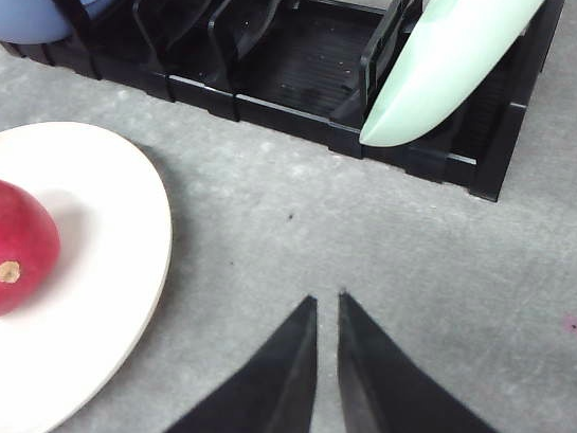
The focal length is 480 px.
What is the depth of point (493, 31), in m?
0.157
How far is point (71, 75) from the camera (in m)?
0.373
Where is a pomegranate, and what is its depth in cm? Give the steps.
Position in the image: (19, 245)
Edges: (19, 188), (19, 304)
Apparent size = 304 - 188 = 116 px
Actual size ≈ 6.1 cm
Distance = focal length × actual size / apparent size = 480 × 6.1 / 116 = 25.2 cm
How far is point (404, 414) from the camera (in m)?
0.073
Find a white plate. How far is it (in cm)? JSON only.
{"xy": [50, 352], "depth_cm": 25.7}
